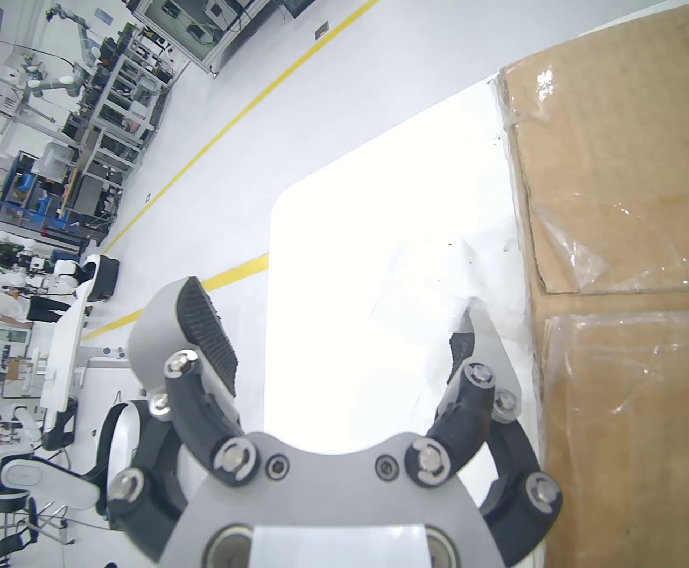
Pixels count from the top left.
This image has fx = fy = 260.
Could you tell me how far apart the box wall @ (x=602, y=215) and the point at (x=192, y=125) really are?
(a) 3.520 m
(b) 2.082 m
(a) 3.520 m
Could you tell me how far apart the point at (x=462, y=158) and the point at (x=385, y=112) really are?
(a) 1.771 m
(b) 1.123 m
(b) 1.123 m
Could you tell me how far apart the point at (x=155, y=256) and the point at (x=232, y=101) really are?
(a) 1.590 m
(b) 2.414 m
(a) 1.590 m
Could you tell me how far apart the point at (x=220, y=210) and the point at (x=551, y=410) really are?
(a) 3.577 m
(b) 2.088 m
(b) 2.088 m
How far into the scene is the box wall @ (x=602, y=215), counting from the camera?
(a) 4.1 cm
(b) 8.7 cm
(b) 8.7 cm
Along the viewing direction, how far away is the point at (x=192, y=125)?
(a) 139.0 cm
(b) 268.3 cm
(b) 268.3 cm
